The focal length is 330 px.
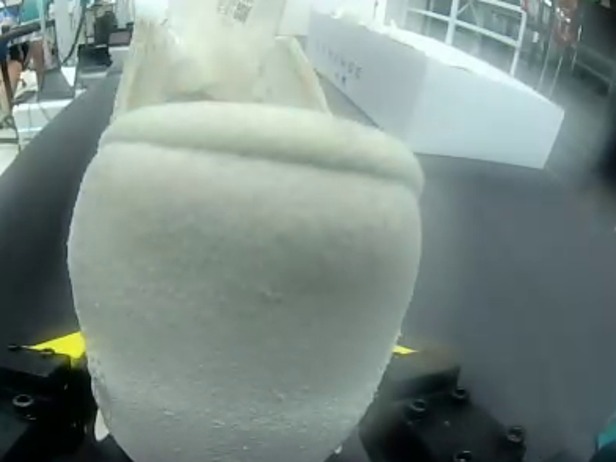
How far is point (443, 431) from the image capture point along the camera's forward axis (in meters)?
0.061

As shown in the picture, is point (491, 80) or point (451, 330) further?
point (491, 80)

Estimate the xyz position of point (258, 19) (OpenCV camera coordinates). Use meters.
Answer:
(-0.017, -0.090, 0.120)

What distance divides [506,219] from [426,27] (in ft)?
15.818

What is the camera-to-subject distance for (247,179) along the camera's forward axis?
4.9cm

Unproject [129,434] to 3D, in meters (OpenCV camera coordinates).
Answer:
(-0.038, 0.050, 0.060)

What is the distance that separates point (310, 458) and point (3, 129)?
2.697 metres

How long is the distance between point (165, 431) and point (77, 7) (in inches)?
93.88

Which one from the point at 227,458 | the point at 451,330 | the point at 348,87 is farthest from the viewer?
the point at 348,87

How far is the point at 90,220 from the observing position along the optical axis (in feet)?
0.155

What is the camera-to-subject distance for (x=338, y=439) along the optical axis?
7.0 cm

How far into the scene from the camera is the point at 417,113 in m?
0.301

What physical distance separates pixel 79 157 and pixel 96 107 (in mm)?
121

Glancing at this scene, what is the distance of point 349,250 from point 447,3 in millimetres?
4715

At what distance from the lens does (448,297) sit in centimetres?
18.5

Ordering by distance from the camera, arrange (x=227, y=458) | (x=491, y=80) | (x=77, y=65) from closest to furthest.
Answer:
1. (x=227, y=458)
2. (x=491, y=80)
3. (x=77, y=65)

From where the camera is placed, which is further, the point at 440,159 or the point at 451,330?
the point at 440,159

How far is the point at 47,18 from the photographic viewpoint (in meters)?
1.235

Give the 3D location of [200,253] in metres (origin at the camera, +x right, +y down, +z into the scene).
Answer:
(-0.016, 0.004, 0.049)

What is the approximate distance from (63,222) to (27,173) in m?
0.085

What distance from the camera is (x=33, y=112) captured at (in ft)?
4.124

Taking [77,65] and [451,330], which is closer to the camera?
[451,330]

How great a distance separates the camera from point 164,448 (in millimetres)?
60
